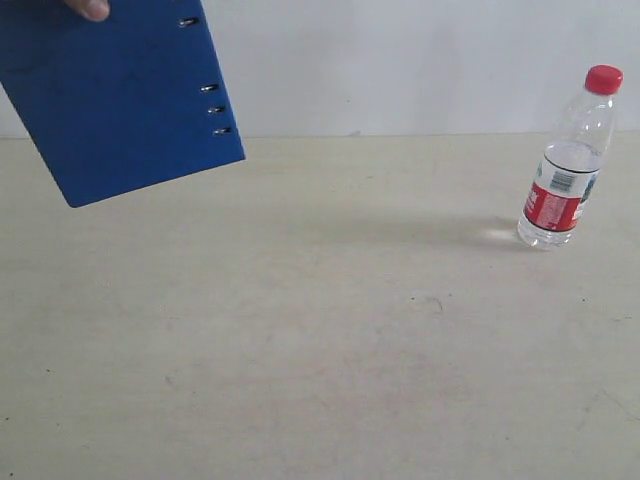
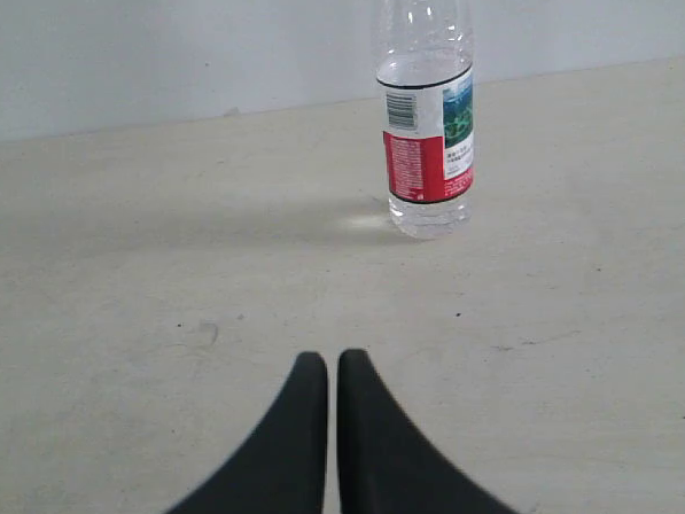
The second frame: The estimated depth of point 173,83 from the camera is 668 mm.
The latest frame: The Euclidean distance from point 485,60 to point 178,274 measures 412 mm.
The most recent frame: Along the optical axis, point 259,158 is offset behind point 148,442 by 260 mm.
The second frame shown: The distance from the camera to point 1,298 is 460 mm.
